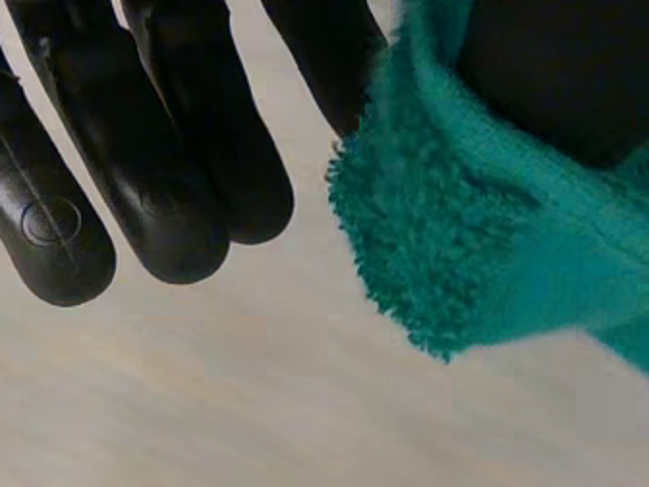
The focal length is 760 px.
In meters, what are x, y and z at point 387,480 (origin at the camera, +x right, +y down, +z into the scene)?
(0.041, 0.156, 0.496)

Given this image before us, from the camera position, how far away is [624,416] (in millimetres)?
496

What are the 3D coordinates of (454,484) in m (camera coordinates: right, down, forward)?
(0.085, 0.158, 0.494)

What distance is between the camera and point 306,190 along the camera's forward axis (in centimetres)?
52.8

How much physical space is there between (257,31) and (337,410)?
0.272 metres

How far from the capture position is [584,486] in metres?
0.490

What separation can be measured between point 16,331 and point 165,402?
0.119 metres

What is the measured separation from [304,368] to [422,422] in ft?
0.281

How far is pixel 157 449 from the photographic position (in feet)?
1.658

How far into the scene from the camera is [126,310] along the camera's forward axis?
0.520 metres

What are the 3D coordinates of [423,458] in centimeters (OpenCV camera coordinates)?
(6.5, 14.2, 49.8)

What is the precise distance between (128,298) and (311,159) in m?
0.160

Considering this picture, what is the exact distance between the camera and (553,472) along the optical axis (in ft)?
1.616

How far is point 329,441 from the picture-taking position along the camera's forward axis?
1.646 feet

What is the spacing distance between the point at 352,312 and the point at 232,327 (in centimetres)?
8.2

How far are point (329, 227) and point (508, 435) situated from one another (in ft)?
0.596

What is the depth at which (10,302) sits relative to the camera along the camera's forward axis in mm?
524

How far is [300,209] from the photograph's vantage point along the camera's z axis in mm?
527
